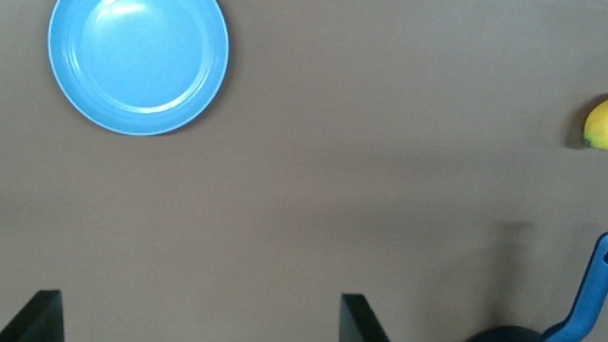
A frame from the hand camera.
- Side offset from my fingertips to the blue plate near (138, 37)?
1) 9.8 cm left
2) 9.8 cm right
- 1
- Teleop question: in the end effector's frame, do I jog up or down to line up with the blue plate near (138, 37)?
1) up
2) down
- 1
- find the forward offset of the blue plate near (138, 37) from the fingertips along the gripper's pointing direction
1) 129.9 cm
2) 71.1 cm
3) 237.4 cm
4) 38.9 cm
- 4
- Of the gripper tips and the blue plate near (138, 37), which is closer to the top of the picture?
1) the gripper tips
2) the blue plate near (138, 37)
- 2
